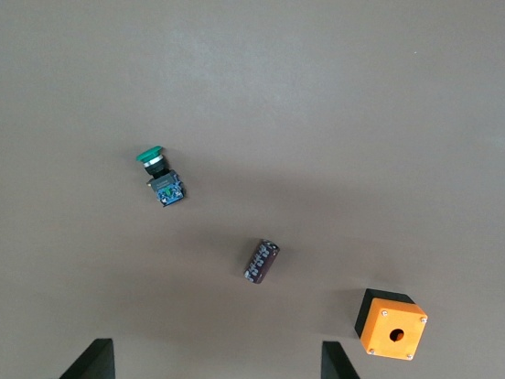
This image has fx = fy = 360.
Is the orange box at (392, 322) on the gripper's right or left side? Right
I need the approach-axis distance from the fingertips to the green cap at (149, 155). 32.8 centimeters
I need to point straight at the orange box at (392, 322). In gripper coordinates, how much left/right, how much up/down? Right by 22.6 centimeters, down by 12.5 centimeters
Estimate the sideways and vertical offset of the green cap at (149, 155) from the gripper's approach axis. Left by 11.4 centimeters, up by 11.1 centimeters
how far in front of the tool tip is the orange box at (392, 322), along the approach 32.8 centimeters
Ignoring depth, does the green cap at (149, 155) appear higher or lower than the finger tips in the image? Higher
